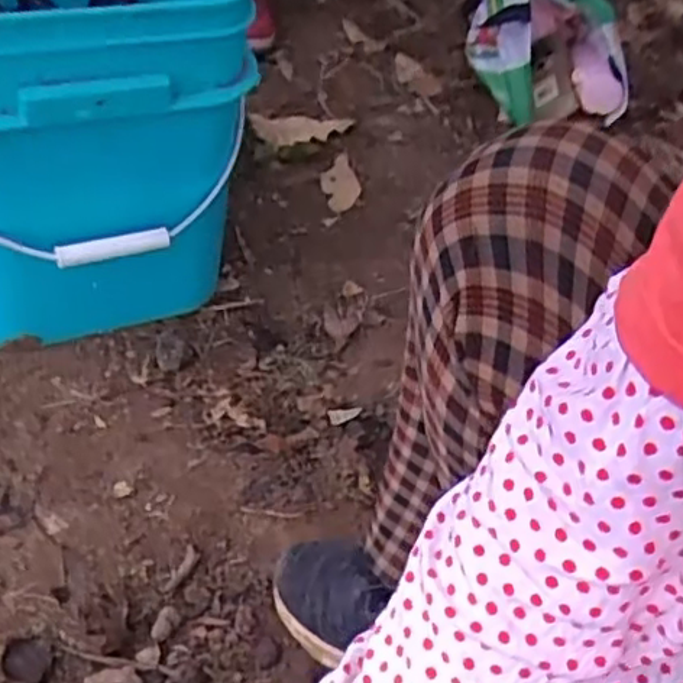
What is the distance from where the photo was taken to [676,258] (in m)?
0.27

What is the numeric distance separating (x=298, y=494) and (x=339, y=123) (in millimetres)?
702

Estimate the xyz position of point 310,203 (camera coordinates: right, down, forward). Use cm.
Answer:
(-4.1, -18.4, 112.4)

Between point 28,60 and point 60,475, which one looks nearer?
point 28,60

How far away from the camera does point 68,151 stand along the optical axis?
0.72 metres

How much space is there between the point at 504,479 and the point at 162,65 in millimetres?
517

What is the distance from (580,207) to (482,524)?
0.467 feet

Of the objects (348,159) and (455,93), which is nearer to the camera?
(348,159)

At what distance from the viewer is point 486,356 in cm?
38.2

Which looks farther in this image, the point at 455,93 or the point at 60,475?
the point at 455,93

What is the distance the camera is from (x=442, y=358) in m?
0.41

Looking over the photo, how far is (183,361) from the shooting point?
2.867ft

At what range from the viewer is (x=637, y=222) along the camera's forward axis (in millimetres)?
364

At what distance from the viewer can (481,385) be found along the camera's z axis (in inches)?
15.43

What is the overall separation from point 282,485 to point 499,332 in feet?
1.42

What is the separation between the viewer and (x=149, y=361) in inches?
34.48

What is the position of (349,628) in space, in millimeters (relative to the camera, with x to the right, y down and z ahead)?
(6, 215, 622)

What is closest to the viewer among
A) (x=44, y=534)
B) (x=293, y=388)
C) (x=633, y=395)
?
(x=633, y=395)

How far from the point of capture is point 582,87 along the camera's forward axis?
1.29m

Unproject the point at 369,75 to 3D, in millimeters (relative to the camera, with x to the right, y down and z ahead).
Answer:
(51, -474, 1506)

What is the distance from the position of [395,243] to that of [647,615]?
74.1 cm

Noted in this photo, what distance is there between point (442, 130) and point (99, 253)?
2.278ft

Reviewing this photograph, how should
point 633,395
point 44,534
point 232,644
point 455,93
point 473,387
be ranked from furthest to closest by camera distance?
point 455,93 > point 44,534 > point 232,644 > point 473,387 > point 633,395
